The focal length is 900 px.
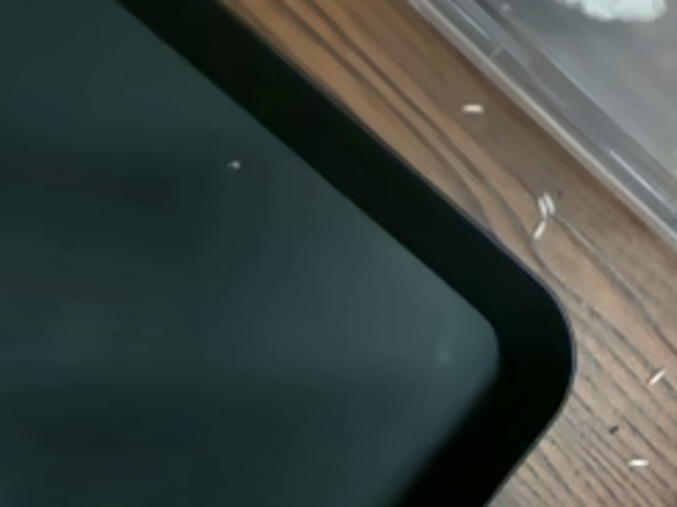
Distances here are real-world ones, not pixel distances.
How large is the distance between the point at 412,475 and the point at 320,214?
7.9 cm

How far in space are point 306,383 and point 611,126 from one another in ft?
0.390

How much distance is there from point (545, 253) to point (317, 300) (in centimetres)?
6.9

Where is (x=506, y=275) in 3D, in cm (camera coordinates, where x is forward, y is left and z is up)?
(24.3, -4.6, -0.6)

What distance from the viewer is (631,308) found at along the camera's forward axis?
26.8 cm

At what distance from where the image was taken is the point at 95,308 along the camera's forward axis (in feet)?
0.845

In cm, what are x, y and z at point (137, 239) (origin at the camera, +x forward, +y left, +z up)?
(26.0, 5.2, 0.3)

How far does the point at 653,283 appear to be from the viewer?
0.884ft

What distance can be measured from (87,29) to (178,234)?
59 millimetres

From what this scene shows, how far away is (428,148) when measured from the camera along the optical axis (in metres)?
0.268

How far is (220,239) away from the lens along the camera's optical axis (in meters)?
0.261

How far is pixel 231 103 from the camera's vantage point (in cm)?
26.4

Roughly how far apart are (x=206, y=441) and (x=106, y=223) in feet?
0.212

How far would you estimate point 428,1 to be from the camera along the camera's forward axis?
0.269 meters

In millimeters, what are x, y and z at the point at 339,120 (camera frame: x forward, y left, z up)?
(251, -1, 36)

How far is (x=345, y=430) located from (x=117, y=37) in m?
0.123

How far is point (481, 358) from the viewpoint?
0.858 feet

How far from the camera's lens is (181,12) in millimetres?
257
